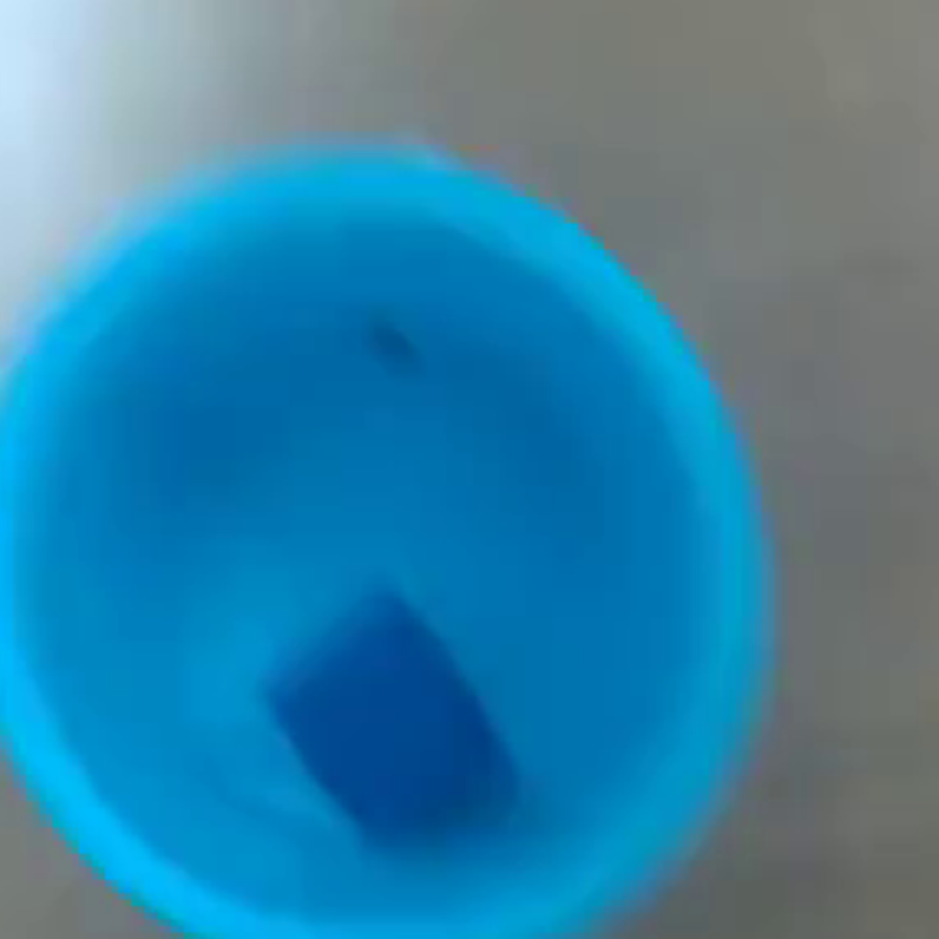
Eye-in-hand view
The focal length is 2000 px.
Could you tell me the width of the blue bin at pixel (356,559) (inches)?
3.9 in
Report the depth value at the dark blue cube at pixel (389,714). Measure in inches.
11.5 in
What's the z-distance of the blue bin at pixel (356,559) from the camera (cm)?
31.7 cm
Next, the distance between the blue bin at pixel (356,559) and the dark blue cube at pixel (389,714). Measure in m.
0.035 m
